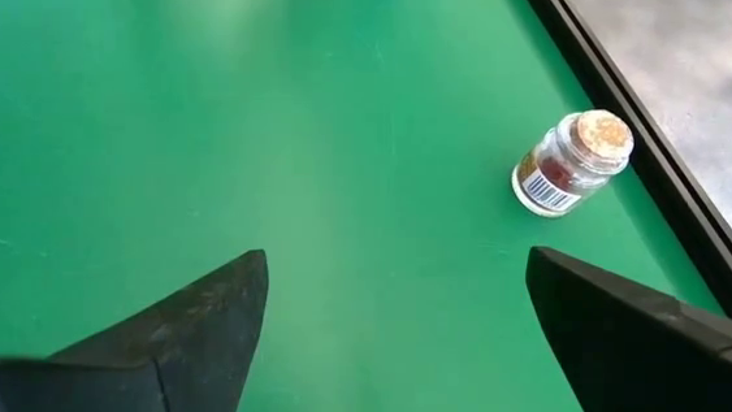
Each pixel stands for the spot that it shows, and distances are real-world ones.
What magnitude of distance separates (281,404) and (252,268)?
0.368ft

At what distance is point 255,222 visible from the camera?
216 millimetres

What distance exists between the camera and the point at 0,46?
23.6cm

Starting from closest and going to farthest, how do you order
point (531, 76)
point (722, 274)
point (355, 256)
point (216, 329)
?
point (216, 329)
point (355, 256)
point (722, 274)
point (531, 76)

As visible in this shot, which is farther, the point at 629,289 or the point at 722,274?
the point at 722,274

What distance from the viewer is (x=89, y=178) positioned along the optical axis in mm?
209

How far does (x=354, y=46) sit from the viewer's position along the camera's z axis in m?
0.293

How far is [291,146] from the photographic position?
0.243 meters

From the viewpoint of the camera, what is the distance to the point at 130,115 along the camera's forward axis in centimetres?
23.1

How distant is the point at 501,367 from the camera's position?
0.207m

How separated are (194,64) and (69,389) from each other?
25.1 centimetres

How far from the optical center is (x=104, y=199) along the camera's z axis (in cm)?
20.6

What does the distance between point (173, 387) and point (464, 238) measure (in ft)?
0.635

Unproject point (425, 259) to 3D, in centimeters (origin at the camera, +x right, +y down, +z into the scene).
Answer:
(3.1, 2.8, 22.6)

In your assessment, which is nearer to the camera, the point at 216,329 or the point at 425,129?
the point at 216,329

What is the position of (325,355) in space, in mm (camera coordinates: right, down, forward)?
(-19, 68, 193)

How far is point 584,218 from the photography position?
0.260 m

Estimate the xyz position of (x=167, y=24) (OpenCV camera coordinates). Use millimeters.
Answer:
(-130, -119, 269)

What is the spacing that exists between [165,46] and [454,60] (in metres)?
0.195

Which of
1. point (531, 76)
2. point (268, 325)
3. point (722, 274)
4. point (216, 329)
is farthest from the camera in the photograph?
point (531, 76)

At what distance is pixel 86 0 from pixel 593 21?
200.7 centimetres

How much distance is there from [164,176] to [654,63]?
205.3 cm

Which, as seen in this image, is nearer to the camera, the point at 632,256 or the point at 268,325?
the point at 268,325
